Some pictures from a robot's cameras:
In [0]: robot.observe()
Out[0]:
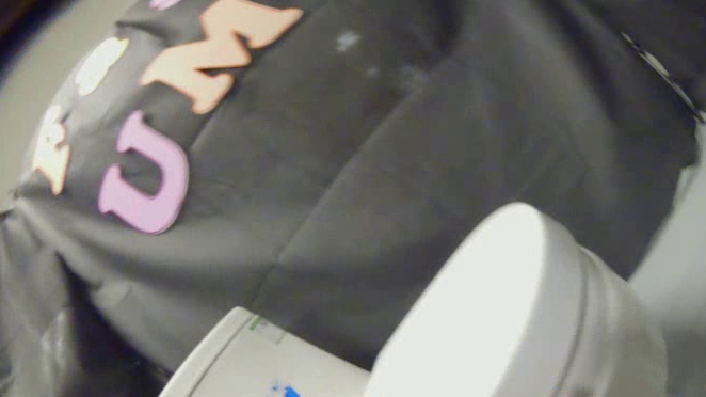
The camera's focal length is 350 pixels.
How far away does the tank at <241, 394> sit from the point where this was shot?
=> 426 millimetres
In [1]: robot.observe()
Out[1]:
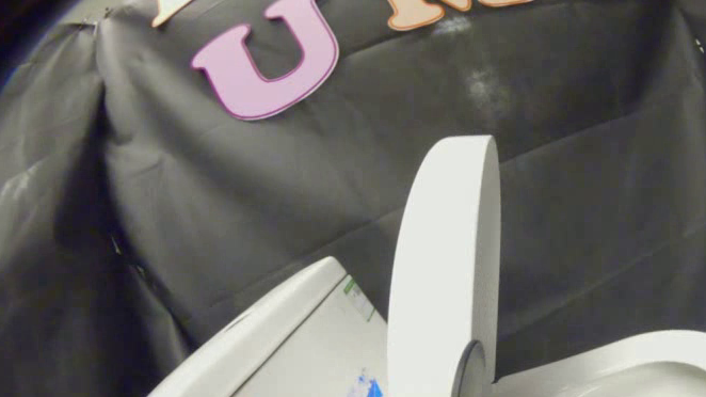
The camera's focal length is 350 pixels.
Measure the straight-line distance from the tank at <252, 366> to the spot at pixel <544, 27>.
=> 841 millimetres
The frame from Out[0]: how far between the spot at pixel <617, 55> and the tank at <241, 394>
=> 1148 millimetres
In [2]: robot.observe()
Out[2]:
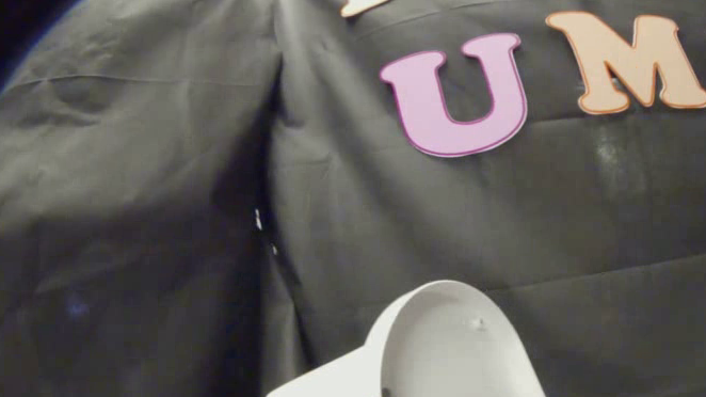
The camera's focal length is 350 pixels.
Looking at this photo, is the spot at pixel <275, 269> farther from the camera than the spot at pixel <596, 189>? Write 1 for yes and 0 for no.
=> 1
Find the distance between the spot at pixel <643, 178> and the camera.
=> 527 millimetres
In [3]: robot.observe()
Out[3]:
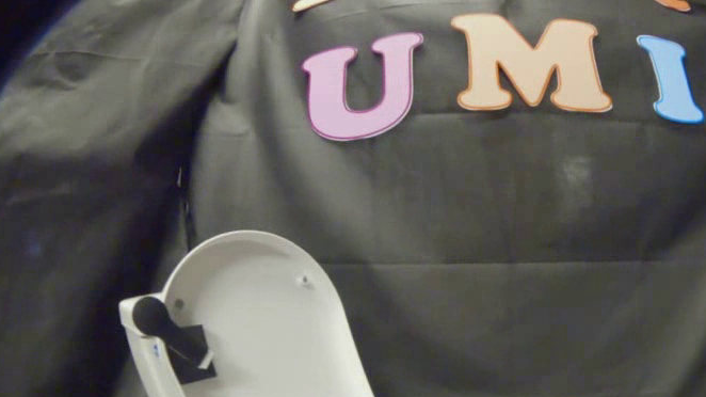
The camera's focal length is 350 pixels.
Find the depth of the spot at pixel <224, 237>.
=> 467 millimetres
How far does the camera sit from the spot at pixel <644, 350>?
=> 508 millimetres
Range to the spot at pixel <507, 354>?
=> 621 millimetres
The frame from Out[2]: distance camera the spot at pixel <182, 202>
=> 576 millimetres
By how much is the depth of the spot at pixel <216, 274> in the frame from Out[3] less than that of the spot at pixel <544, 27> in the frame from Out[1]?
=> 149 millimetres
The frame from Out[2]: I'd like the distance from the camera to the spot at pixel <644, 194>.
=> 523 millimetres
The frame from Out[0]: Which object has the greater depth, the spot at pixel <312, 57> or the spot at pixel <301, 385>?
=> the spot at pixel <312, 57>
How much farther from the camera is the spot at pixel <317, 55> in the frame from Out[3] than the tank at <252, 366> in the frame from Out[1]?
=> 596 millimetres
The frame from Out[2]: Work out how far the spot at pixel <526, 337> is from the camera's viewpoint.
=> 583 millimetres
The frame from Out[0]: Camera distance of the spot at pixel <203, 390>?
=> 405 millimetres
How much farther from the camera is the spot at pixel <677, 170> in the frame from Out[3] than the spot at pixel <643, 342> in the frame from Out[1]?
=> 260 millimetres
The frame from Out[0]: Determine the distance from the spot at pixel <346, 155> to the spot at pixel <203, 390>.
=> 573 millimetres
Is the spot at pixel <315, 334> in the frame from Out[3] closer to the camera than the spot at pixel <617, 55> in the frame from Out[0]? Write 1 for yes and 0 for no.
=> 1
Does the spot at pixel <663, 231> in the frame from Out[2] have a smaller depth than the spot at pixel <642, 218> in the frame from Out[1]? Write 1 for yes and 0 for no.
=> 1
